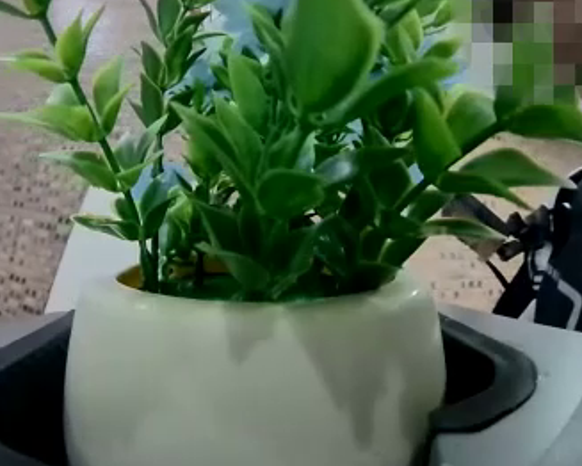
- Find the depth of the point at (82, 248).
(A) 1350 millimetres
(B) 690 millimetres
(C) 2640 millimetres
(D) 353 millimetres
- A
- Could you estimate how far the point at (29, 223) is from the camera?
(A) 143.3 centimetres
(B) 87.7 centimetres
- A
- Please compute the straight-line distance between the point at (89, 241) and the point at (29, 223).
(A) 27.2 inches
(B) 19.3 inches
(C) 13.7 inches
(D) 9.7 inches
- A
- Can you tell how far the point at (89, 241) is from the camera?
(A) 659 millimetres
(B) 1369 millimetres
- B
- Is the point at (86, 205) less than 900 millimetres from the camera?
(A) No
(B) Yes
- A
